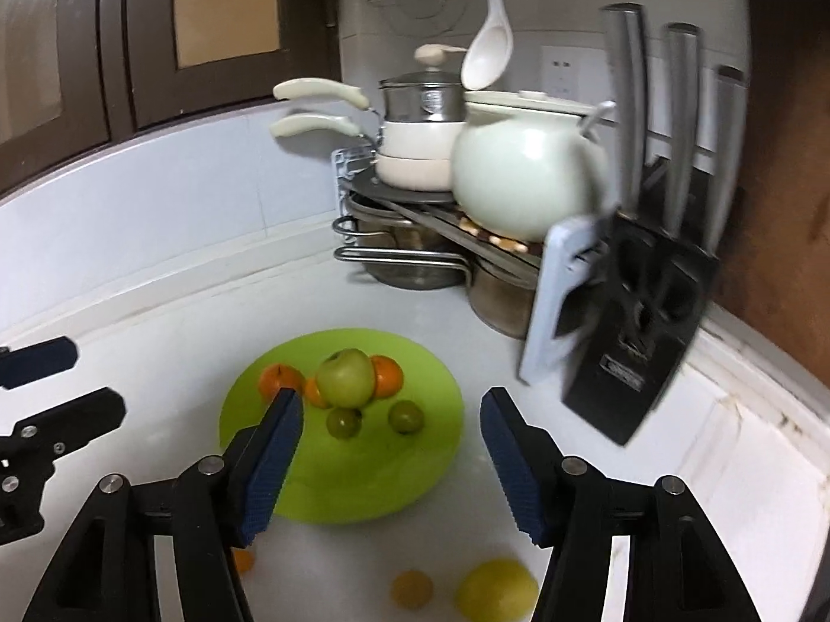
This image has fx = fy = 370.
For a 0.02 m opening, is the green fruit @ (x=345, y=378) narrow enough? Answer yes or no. no
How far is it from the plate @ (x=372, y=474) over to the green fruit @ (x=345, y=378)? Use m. 0.081
